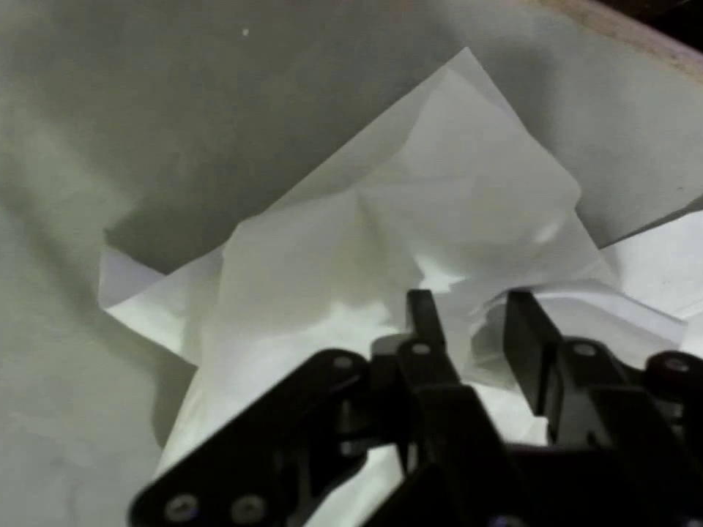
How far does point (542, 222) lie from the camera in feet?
0.613

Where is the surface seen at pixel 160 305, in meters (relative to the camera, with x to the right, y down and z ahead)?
(-0.066, 0.015, 0.190)

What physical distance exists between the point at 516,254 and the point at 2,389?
21.3 cm

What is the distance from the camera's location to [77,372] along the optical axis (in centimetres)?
22.7

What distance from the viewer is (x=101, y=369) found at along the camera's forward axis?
0.226 metres

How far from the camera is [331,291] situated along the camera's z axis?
7.10 inches

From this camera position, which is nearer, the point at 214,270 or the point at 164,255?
the point at 214,270

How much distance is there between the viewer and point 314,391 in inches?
4.30

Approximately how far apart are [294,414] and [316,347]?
8.0 cm

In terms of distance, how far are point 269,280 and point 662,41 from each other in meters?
0.166

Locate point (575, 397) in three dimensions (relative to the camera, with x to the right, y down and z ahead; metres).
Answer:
(0.047, 0.028, 0.111)

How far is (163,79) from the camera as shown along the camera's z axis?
8.06 inches

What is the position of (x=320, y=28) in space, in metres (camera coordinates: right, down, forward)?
(-0.011, -0.086, 0.199)

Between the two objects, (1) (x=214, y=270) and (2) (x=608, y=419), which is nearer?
(2) (x=608, y=419)

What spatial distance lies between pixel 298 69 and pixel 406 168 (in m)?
0.055

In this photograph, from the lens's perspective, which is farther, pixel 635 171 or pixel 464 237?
pixel 635 171

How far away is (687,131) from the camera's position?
7.74 inches

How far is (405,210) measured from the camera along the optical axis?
0.588 ft

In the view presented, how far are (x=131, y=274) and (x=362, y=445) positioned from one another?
0.396 ft

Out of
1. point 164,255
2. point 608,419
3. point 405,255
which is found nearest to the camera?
point 608,419

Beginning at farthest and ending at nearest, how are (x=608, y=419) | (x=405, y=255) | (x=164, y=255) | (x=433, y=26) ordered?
(x=164, y=255)
(x=433, y=26)
(x=405, y=255)
(x=608, y=419)

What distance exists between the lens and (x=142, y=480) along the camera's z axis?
0.234 metres

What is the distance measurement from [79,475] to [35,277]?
0.284ft
